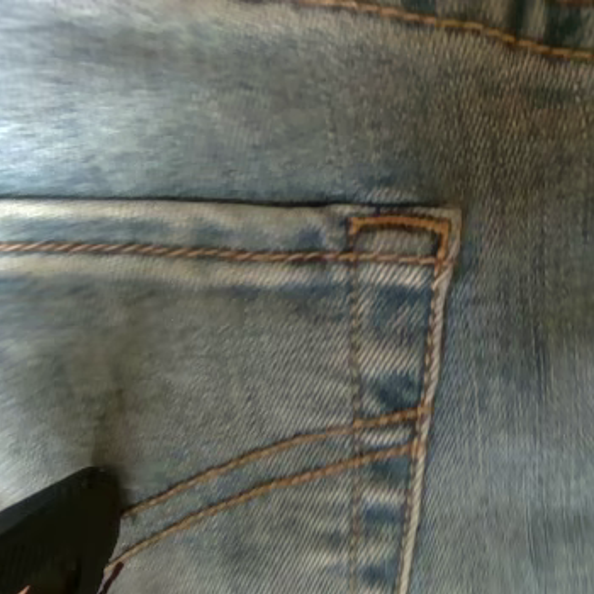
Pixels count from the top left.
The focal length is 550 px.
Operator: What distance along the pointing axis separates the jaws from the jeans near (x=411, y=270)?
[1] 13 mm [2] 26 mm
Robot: 2
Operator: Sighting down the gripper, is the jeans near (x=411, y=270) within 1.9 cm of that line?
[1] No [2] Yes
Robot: 1
